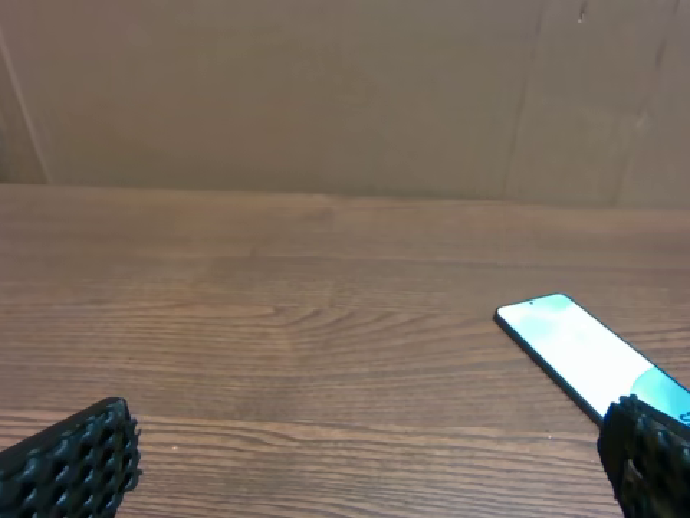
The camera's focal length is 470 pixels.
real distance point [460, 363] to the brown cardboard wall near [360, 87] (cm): 36
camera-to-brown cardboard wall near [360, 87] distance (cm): 56
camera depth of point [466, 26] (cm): 52
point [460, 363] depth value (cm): 35
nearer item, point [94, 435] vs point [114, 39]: point [94, 435]
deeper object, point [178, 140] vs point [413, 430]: point [178, 140]
